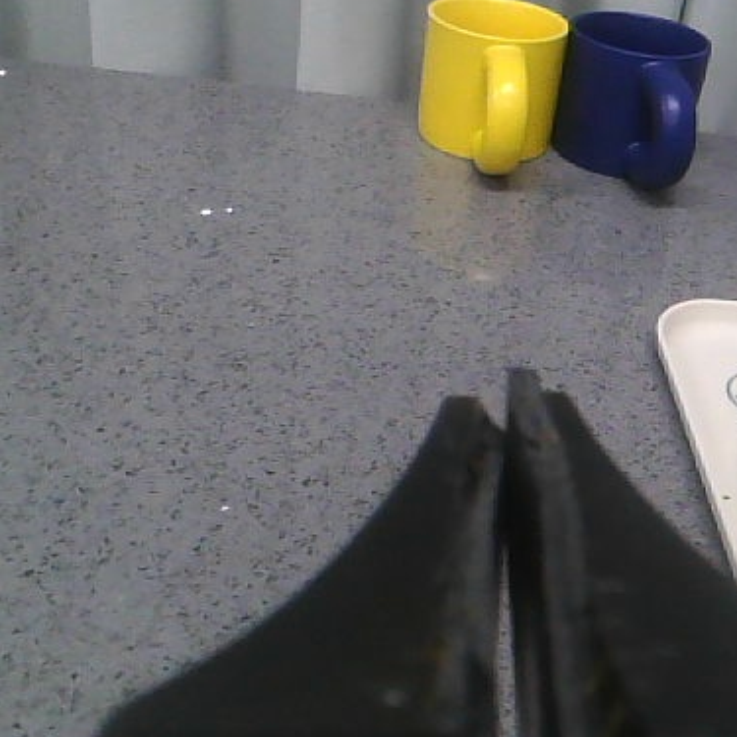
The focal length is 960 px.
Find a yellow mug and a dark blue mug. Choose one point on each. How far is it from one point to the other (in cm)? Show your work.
Yellow mug: pixel (492, 48), depth ≈ 55.9 cm
Dark blue mug: pixel (631, 77), depth ≈ 56.8 cm
Gap across the image ≈ 8.4 cm
Depth gap = 56.8 - 55.9 = 0.9 cm
Distance = sqrt(gap across the image^2 + depth gap^2) = sqrt(8.4^2 + 0.9^2) = 8.4 cm
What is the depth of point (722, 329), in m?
0.46
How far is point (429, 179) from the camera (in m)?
0.57
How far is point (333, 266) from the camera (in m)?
0.47
